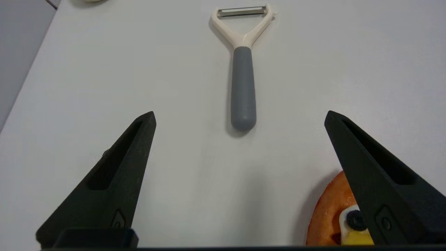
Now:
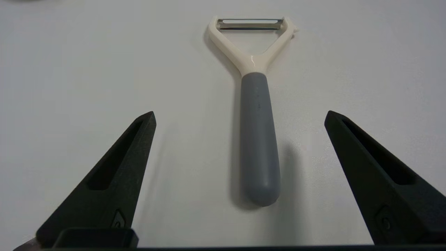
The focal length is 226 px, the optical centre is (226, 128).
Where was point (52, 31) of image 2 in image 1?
[106, 28]
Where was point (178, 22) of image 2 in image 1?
[191, 14]
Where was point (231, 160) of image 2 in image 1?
[226, 107]
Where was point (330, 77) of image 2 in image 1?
[300, 47]
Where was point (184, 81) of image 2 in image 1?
[195, 56]
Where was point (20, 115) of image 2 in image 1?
[93, 84]
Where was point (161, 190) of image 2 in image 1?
[181, 127]
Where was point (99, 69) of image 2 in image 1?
[139, 52]
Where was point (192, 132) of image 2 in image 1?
[201, 90]
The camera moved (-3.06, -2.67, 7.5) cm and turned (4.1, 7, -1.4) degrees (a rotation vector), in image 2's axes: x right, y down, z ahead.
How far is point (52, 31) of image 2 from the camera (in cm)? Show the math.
Same point in image 1: (106, 28)
Lens distortion: small
With the camera's turn undone = (106, 28) rotated by (-4.1, -7, 1.4) degrees = (75, 37)
Parallax in x = 75 - 52 = 23 px
Pixels from centre = 75 - 226 = -151 px
Depth = (focal length * move right - pixels from centre * move ahead) / parallax = (226 * (-3.06) - (-151) * 7.5) / 23 = (-691.56 - (-1132.5)) / 23 = 440.94 / 23 = 19.2 cm
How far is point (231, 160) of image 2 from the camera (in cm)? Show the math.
Same point in image 1: (226, 107)
Lens distortion: small
With the camera's turn undone = (226, 107) rotated by (-4.1, -7, 1.4) degrees = (199, 123)
Parallax in y = 123 - 160 = -37 px
Pixels from centre = 123 - 128 = -5 px
Depth = (focal length * move down - pixels from centre * move ahead) / parallax = (226 * (-2.67) - (-5) * 7.5) / (-37) = (-603.42 - (-37.5)) / (-37) = -565.92 / (-37) = 15.3 cm
